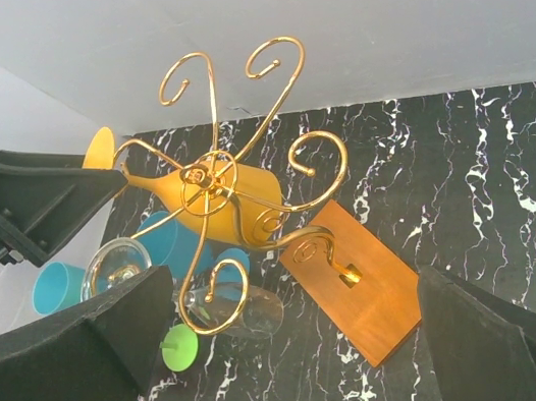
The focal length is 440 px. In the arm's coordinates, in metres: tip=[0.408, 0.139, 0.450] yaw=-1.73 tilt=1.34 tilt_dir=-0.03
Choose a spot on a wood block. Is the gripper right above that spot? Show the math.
Wood block: pixel (372, 309)
Going straight down, the gripper lands at: (484, 374)
Error right in the image ≈ -0.118 m
Error up in the image ≈ 0.083 m
Image right, in the arm's axes = (cos(yaw), sin(yaw)) = (cos(-1.73), sin(-1.73)) = (-0.159, -0.987)
Image up, in the arm's axes = (-sin(yaw), cos(yaw)) = (0.987, -0.159)
Move = error right × image right + error up × image up = -0.118 × (-0.159, -0.987) + 0.083 × (0.987, -0.159) = (0.101, 0.103) m
Goal = tip + move = (0.408, 0.139) + (0.101, 0.103) = (0.509, 0.242) m
Distance to move = √(0.101² + 0.103²) = 0.144 m
Lined up (within 0.02 m)? 0.144 ≥ 0.02, so no
